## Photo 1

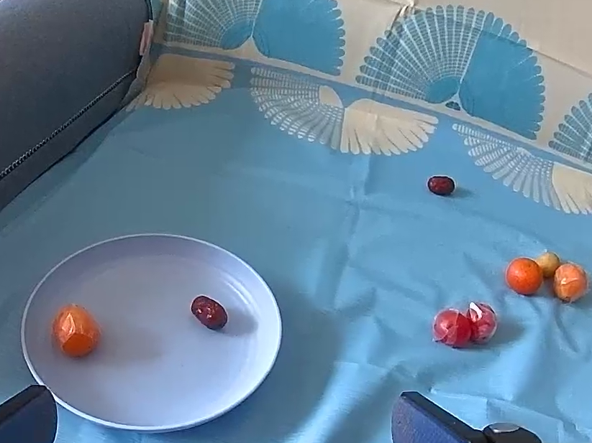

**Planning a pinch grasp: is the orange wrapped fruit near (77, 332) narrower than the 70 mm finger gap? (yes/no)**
yes

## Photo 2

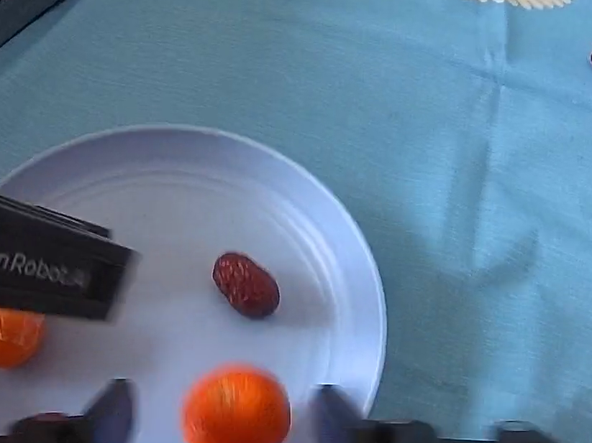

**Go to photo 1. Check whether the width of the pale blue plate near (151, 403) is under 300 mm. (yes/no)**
yes

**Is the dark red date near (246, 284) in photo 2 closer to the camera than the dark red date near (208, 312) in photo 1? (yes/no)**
yes

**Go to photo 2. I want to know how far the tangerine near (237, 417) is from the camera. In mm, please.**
136

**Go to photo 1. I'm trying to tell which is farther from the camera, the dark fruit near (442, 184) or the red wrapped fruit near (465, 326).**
dark fruit

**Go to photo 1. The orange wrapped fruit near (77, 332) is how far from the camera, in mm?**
382

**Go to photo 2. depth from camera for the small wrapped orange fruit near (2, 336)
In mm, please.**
201

